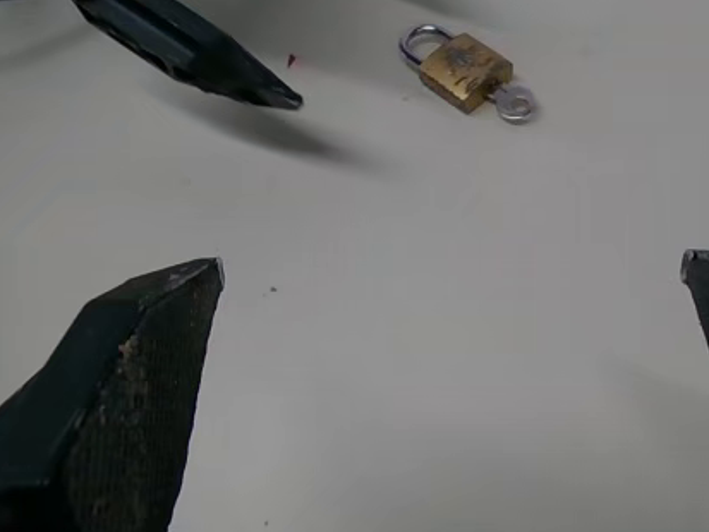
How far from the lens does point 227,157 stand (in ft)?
0.752

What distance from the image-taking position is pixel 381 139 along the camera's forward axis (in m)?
0.224

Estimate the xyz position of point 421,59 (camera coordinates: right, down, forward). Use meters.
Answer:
(0.024, -0.074, 0.236)

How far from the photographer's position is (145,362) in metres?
0.075

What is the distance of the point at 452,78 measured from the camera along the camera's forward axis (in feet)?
0.726

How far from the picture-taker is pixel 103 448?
0.066 m

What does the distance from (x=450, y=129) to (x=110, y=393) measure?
0.174 metres

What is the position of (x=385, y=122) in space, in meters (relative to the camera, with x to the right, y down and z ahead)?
(0.011, -0.049, 0.227)

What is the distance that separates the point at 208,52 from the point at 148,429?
145 mm

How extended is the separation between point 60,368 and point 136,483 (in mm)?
14

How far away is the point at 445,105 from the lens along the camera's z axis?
0.743 ft

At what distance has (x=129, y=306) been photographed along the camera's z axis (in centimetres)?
7.8

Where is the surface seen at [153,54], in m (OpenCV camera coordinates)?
(-0.062, -0.065, 0.206)

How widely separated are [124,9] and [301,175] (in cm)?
7.3

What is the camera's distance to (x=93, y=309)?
0.257 feet

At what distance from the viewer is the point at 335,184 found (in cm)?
21.8

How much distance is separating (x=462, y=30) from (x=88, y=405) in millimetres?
213
